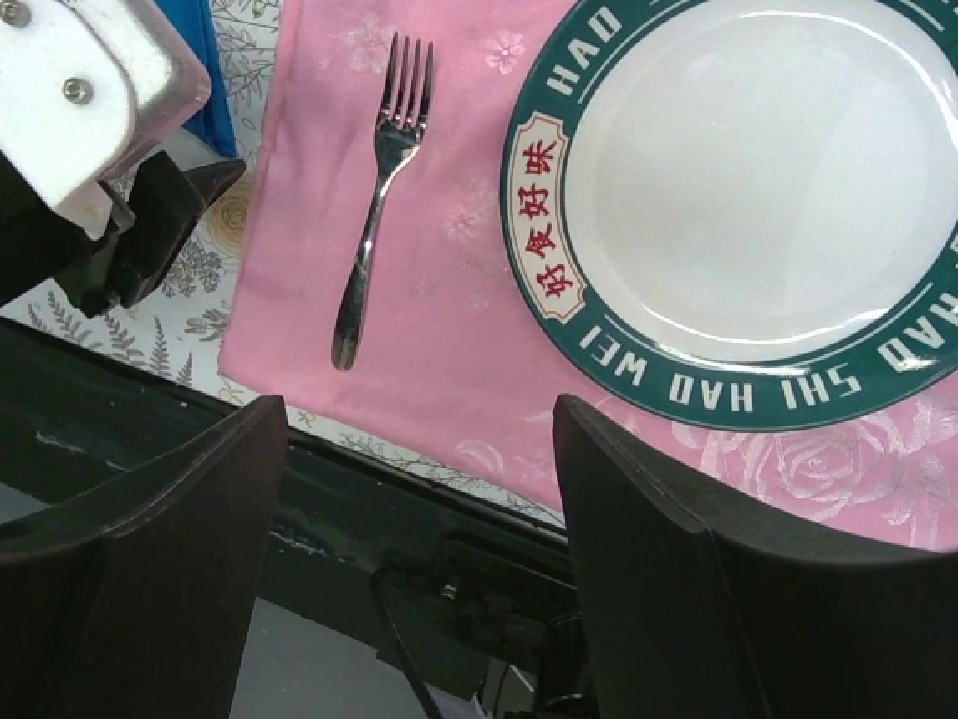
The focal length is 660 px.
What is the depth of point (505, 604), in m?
0.368
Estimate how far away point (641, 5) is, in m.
0.244
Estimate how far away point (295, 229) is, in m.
0.319
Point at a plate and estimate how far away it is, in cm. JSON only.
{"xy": [758, 168], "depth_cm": 25.9}
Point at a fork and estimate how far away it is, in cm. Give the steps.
Pixel: (383, 199)
Opposite edges: (352, 367), (418, 39)
Apparent size = sqrt((418 - 352)^2 + (367 - 39)^2) = 335 px
Real size: about 16.0 cm
Depth = focal length * real size / apparent size = 660 * 16.0 / 335 = 31.5 cm
